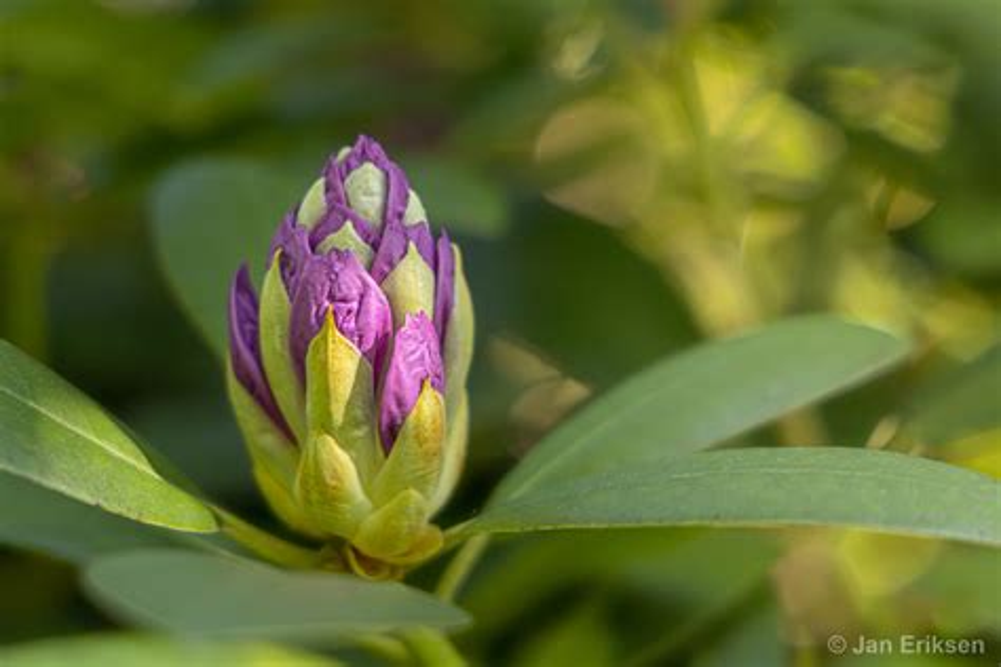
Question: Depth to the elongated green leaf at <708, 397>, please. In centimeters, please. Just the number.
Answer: 31

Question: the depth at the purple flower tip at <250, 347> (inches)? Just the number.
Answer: 11

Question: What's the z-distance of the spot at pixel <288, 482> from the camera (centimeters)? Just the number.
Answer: 29

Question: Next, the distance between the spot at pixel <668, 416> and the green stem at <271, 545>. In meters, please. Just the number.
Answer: 0.06

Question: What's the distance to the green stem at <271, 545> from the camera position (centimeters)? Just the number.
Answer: 29

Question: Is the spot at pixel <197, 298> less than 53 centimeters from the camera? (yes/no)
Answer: yes

